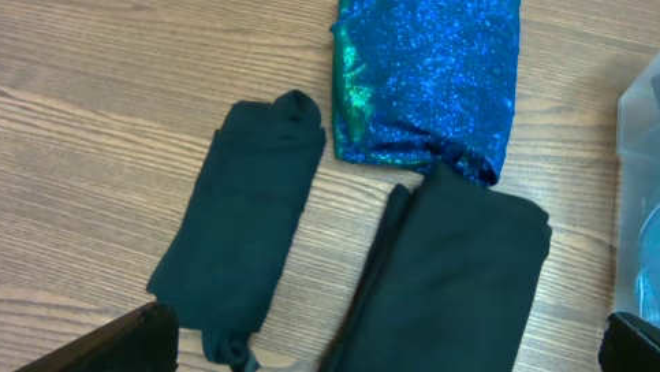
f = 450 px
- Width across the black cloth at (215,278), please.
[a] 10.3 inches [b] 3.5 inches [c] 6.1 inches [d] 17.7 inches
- [b] 3.5 inches
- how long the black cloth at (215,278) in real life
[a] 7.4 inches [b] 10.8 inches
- [a] 7.4 inches
